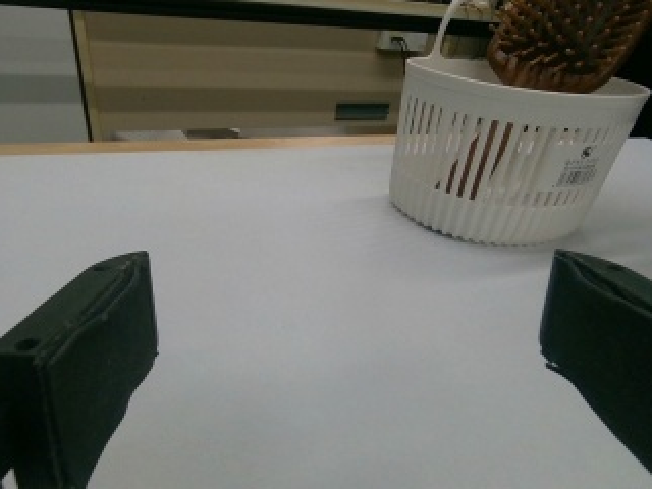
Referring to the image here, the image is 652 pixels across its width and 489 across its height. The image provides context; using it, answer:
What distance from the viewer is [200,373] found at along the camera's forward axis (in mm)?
177

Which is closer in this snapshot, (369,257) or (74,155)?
(369,257)

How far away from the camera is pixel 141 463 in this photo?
142 mm

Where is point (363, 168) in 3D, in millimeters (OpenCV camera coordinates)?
(34, -70, 408)

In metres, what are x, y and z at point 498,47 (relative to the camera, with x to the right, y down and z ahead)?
(0.122, -0.140, 0.322)

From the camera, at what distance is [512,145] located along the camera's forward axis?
26.4 cm

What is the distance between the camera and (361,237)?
0.29 meters

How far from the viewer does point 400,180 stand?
318 millimetres

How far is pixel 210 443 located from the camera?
151 millimetres

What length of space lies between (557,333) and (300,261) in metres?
0.18

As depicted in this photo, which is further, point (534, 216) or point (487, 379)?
point (534, 216)

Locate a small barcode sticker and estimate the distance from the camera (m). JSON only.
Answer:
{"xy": [577, 170], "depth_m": 0.278}

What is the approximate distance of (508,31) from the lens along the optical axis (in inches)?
12.47

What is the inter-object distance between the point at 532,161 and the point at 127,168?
295mm

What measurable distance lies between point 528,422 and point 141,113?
1.39 meters

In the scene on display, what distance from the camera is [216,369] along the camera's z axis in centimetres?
18.0

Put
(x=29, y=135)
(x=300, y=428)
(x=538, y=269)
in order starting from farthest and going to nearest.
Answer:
(x=29, y=135), (x=538, y=269), (x=300, y=428)

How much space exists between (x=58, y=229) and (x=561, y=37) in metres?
0.34
